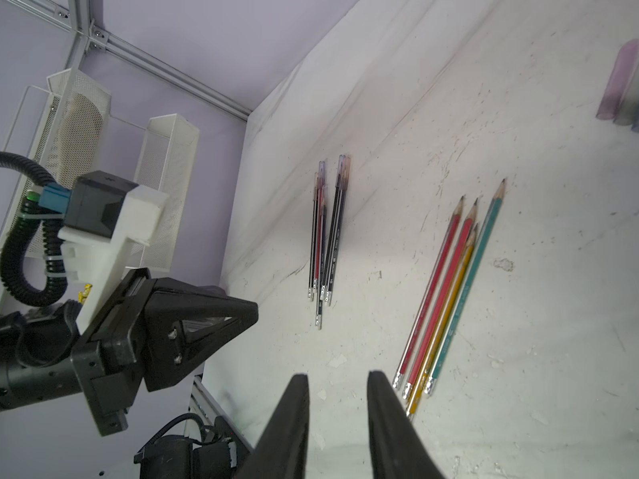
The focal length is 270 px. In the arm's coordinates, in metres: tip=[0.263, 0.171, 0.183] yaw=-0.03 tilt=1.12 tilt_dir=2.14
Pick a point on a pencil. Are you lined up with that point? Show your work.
Pencil: at (481, 242)
Going straight down, the gripper lands at: (514, 368)
Gap right in the picture ~ -0.004 m
Gap up in the picture ~ 0.091 m
Picture right, in the arm's axes = (cos(yaw), sin(yaw)) = (cos(-0.03), sin(-0.03)) = (1.000, -0.030)
Picture up, in the arm's axes = (-sin(yaw), cos(yaw)) = (0.030, 1.000)
Move = gap right * picture right + gap up * picture up = -0.004 * (1.000, -0.030) + 0.091 * (0.030, 1.000) = (-0.001, 0.091) m
Goal = tip + move = (0.263, 0.171) + (-0.001, 0.091) = (0.262, 0.262) m
Length of the move = sqrt((-0.001)**2 + 0.091**2) = 0.091 m
Lined up (within 0.02 m)? 0.091 >= 0.02, so no
